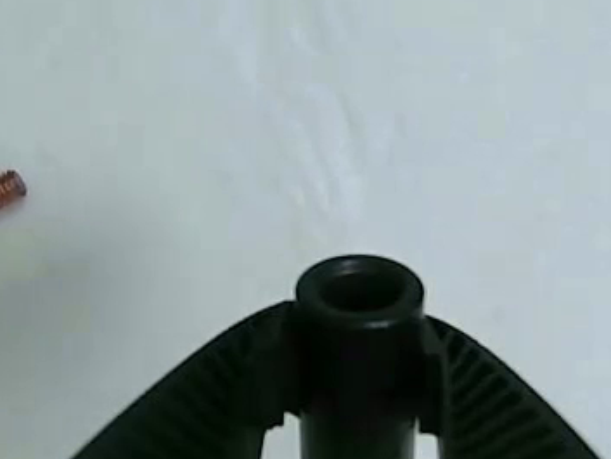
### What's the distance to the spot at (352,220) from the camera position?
23.9 cm.

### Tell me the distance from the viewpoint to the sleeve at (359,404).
12.6 cm.

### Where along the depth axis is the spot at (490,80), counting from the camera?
24.2 cm.

